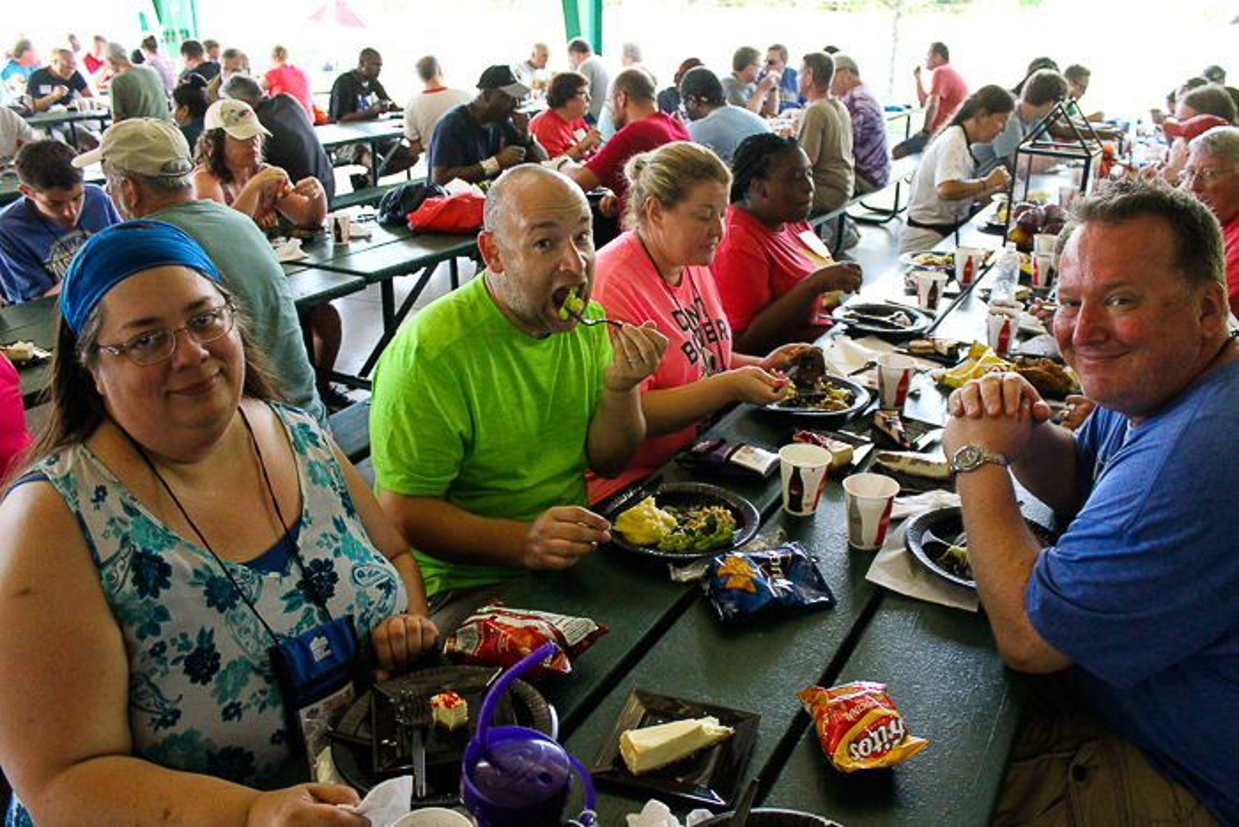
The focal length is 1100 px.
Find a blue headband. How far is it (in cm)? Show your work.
Pixel: (124, 262)
Edge pixels: (61, 291), (188, 236)
Span in the image = sqrt((188 - 61)**2 + (291 - 236)**2) = 138 px
Actual span ~ 15.5 cm
Distance = focal length * actual span / span in the image = 1100 * 15.5 / 138 = 123.6 cm
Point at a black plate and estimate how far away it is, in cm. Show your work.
Pixel: (436, 737)
Edge pixels: (335, 760), (540, 695)
Span in the image = sqrt((540 - 335)**2 + (760 - 695)**2) = 215 px
Actual span ~ 23.4 cm
Distance = focal length * actual span / span in the image = 1100 * 23.4 / 215 = 119.7 cm
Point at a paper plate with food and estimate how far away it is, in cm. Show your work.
Pixel: (953, 544)
Edge pixels: (905, 541), (1054, 542)
Span in the image = sqrt((1054 - 905)**2 + (542 - 541)**2) = 149 px
Actual span ~ 21.2 cm
Distance = focal length * actual span / span in the image = 1100 * 21.2 / 149 = 156.5 cm
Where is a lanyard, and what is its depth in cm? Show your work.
Pixel: (216, 556)
Edge pixels: (123, 429), (328, 618)
Span in the image = sqrt((328 - 123)**2 + (618 - 429)**2) = 279 px
Actual span ~ 34.1 cm
Distance = focal length * actual span / span in the image = 1100 * 34.1 / 279 = 134.4 cm
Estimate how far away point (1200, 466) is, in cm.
121.2
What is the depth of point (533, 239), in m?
1.72
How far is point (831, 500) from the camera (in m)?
1.72
